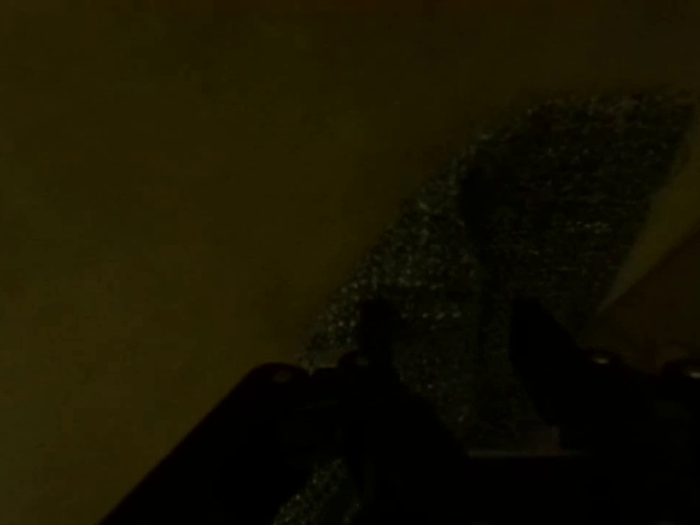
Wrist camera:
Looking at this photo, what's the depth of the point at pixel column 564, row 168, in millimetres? By my estimate, the point at pixel column 564, row 168 is 179 mm from the camera.
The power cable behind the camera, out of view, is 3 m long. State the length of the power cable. The power cable is 3 m long.
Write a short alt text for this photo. A very dim close-up of dark, speckled fabric on a brownish surface, with black gripper parts at the bottom.
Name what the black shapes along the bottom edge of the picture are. Parts of the gripper
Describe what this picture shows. In very low light, a piece of dark grey, speckled material that looks like fabric lies on a dull brownish-yellow surface, with the black silhouette of a gripper in front of it.
